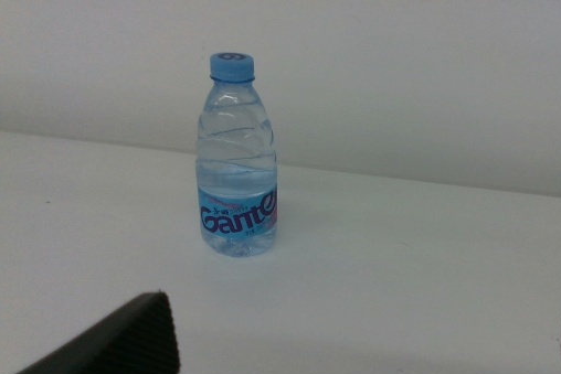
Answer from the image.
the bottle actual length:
16.3 cm
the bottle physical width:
6.0 cm
